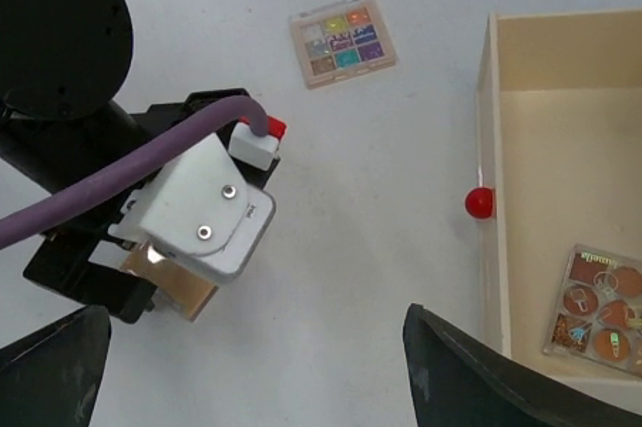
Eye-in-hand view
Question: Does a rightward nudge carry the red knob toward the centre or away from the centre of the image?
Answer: Away from the centre.

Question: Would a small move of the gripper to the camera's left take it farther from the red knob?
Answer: Yes.

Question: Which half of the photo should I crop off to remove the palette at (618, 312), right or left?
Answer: Right.

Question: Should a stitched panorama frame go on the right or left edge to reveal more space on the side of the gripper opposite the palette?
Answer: Left.

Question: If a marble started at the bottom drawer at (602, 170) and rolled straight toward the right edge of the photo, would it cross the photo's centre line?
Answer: No.

